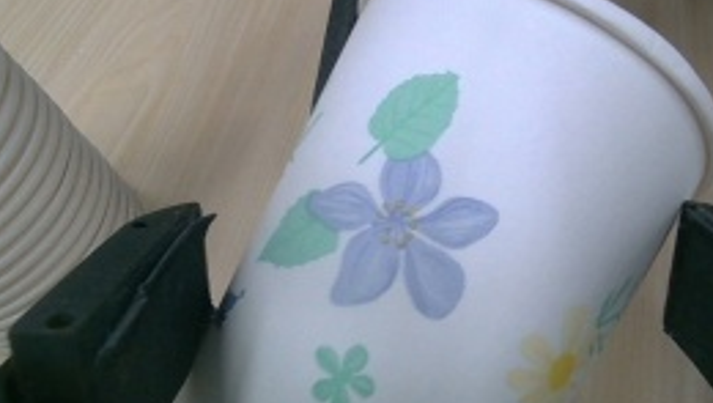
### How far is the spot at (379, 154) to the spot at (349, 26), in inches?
3 in.

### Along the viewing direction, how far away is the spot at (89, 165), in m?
0.19 m.

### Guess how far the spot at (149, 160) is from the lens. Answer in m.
0.23 m.

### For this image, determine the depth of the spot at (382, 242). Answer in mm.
75 mm.

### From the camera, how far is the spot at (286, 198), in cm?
9 cm.

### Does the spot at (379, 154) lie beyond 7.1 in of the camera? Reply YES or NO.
NO.

